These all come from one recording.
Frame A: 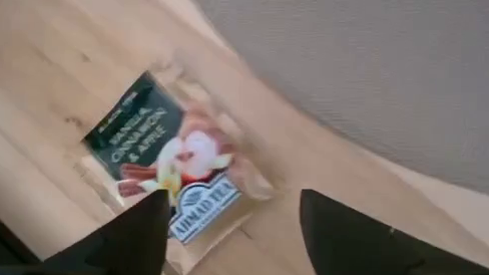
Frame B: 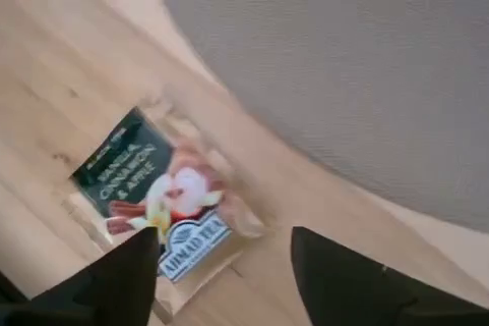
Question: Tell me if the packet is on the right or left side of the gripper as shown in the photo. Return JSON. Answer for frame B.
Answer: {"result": "left"}

